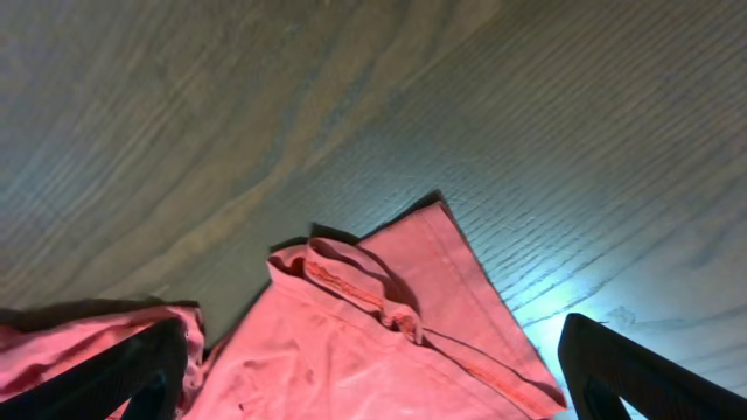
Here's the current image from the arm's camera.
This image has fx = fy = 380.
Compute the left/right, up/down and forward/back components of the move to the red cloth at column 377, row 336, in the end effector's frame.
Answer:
0.2in right, 4.3in down, 4.8in forward
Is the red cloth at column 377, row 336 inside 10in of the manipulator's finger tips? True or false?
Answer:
True
